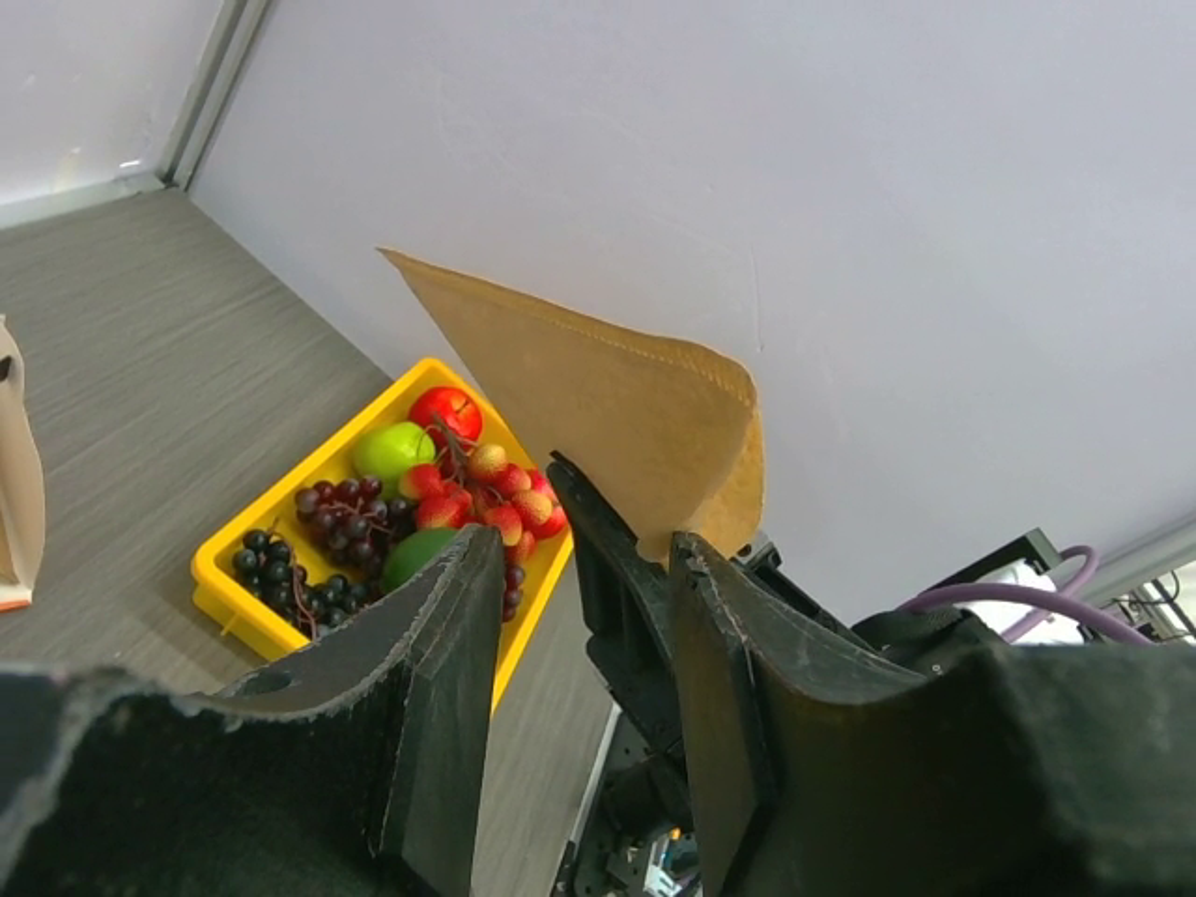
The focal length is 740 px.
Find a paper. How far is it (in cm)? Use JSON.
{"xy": [23, 494], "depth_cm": 44.8}
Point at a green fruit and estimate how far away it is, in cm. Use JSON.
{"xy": [384, 453], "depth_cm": 67.2}
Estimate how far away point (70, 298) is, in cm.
62.4
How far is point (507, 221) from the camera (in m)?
0.76
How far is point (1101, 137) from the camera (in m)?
0.60
